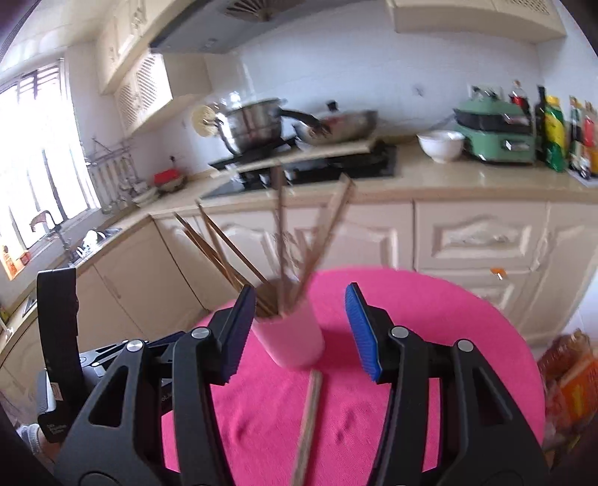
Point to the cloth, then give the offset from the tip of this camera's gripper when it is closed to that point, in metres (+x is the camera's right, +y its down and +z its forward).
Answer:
(430, 307), offset (0.198, 0.081, 0.169)

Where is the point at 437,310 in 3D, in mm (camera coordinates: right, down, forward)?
(207, 120, 287)

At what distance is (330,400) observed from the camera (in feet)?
0.718

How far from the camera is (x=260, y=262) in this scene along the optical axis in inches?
34.20

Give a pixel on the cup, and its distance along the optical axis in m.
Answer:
(295, 337), 0.246 m

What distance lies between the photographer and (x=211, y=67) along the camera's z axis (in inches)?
42.44

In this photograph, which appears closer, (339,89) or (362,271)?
(362,271)

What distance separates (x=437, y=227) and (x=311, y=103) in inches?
33.40

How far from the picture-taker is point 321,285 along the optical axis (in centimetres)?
41.8

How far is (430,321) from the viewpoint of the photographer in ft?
0.906

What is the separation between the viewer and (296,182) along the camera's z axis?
736 mm

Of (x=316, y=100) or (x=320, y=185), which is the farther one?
(x=316, y=100)

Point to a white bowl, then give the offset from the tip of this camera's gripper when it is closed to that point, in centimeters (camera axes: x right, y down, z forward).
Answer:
[441, 146], offset (41.1, -28.2, 41.8)

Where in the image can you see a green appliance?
(493,131)

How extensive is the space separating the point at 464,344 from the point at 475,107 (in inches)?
28.99

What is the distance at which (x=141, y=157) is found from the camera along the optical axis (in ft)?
4.645

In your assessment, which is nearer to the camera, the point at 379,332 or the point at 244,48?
the point at 379,332

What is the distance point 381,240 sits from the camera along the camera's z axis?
0.605 meters

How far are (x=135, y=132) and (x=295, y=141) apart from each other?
4.012ft

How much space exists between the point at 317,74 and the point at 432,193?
2.728ft

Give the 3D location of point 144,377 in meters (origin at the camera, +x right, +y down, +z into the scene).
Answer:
(-0.051, 0.048, 0.051)
